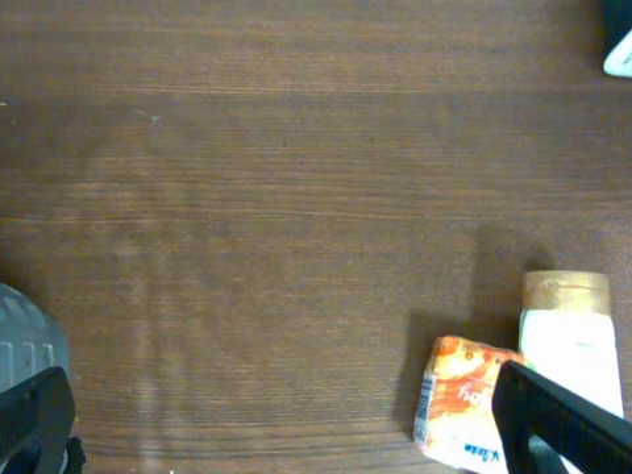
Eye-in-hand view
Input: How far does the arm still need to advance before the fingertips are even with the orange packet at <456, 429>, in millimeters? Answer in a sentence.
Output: The along-axis distance from the fingertips to the orange packet at <456, 429> works out to 113 millimeters.
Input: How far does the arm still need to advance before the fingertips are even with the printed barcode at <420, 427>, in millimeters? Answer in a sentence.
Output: The along-axis distance from the fingertips to the printed barcode at <420, 427> works out to 123 millimeters.
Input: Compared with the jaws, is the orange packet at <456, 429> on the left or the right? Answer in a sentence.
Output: Relative to my fingers, the orange packet at <456, 429> is on my right.
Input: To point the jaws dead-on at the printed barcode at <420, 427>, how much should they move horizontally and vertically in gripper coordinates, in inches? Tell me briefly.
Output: The gripper should go 3.4 inches right and 6.2 inches down.
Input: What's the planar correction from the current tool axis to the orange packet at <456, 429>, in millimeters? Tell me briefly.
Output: Shift 106 millimeters right and 149 millimeters down.
